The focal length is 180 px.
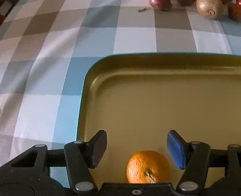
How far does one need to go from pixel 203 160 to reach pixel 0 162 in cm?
24.7

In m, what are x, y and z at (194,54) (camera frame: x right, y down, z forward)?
(0.093, -0.055, 0.205)

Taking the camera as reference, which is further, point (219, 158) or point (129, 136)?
point (129, 136)

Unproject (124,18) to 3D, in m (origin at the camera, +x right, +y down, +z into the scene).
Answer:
(0.006, -0.139, 0.291)

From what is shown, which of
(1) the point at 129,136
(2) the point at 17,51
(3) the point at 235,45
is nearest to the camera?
(1) the point at 129,136

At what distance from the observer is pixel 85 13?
0.31m

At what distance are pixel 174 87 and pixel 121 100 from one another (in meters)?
0.07

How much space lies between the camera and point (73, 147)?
97 millimetres

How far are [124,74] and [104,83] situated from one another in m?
0.03

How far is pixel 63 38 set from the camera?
0.926ft

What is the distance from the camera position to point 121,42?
0.869 feet

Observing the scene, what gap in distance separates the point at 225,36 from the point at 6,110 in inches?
14.96

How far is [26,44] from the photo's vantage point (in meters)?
0.29

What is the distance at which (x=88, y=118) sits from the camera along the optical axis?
204 mm

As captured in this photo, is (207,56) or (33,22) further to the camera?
(33,22)

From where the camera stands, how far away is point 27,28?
12.21 inches

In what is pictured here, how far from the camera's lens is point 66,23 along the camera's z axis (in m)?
0.30
